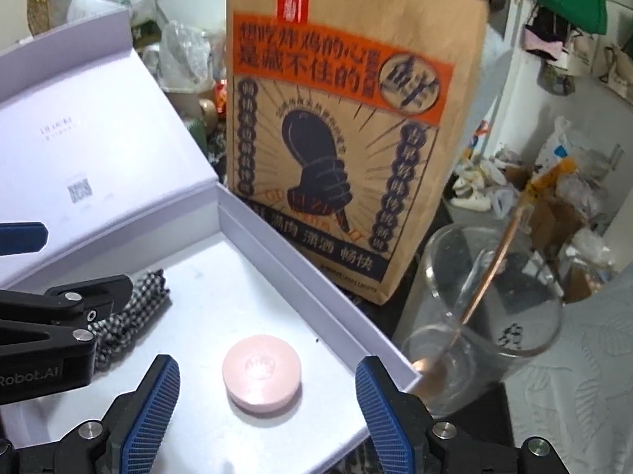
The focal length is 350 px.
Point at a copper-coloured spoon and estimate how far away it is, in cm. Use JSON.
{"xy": [477, 302], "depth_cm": 18.0}
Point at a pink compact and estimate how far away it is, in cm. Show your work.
Location: (262, 381)
Endpoints: (222, 375), (301, 375)
Apparent span = 301 - 222 = 79 px
Real span ≈ 4.9 cm
Depth = focal length · real span / apparent span = 350 · 4.9 / 79 = 21.7 cm
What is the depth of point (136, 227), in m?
0.261
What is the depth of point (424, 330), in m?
0.157
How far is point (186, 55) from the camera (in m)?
0.365
